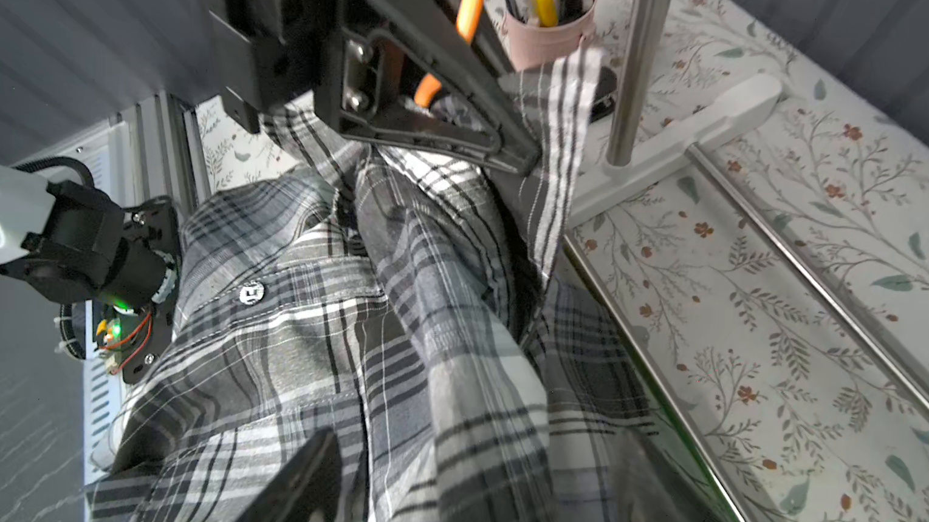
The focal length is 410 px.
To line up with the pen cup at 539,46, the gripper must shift right.
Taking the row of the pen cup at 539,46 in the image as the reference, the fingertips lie below it.
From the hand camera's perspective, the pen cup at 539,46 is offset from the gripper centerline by 51 mm up.
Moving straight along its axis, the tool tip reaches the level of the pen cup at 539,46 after 375 mm.
